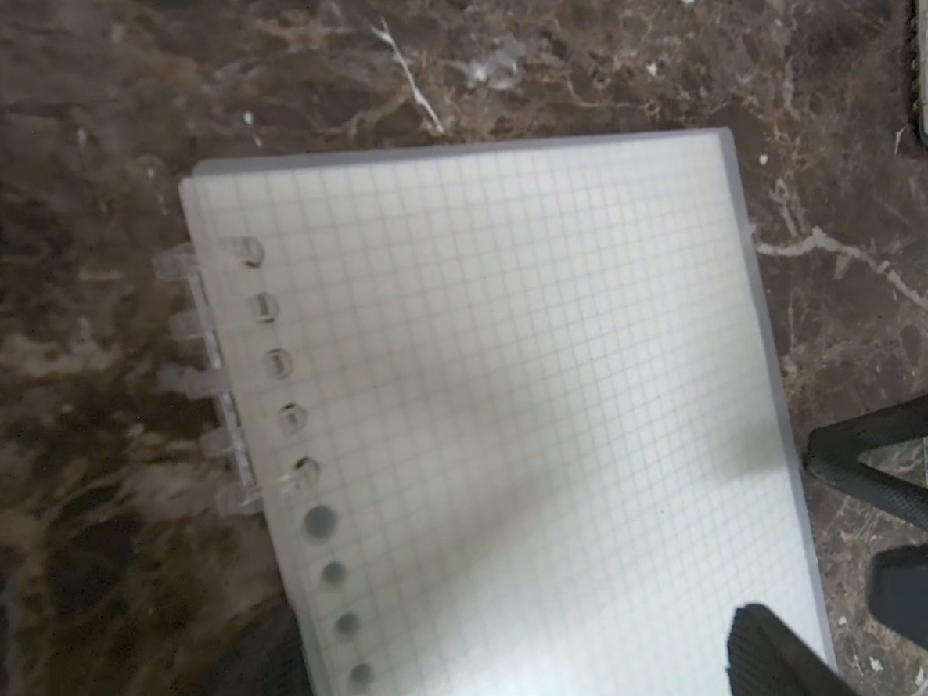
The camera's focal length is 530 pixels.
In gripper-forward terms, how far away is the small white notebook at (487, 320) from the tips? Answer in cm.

Around 5.0 centimetres to go.

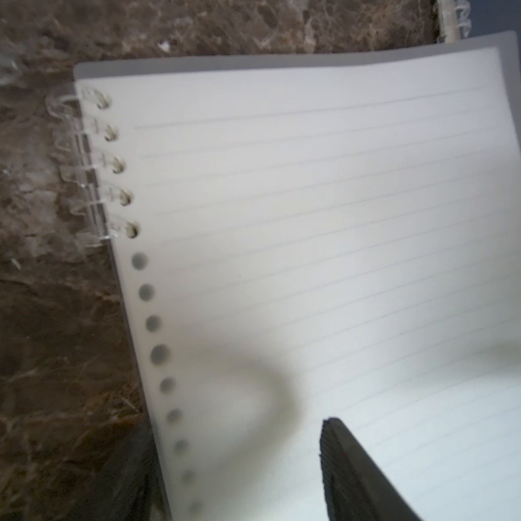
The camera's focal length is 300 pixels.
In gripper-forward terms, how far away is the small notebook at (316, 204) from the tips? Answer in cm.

Around 5.2 centimetres to go.

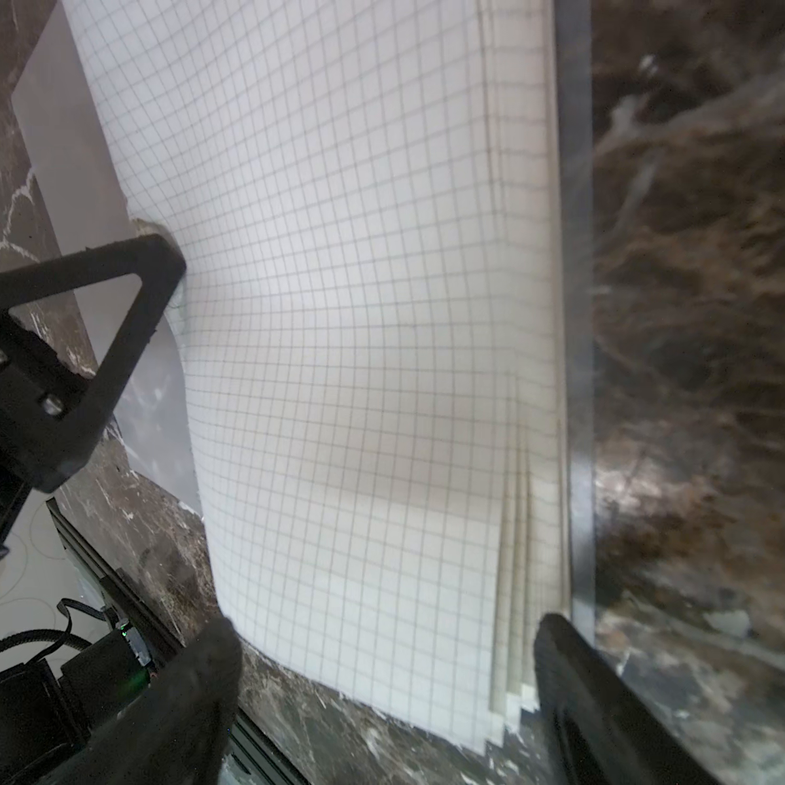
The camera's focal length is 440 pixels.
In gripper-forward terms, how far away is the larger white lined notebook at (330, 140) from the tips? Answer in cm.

Around 5.6 centimetres to go.

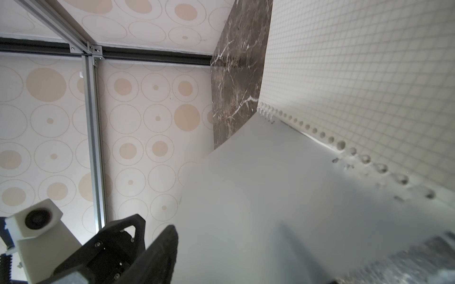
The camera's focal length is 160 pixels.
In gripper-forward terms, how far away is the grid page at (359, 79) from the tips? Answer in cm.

Around 5.5 centimetres to go.

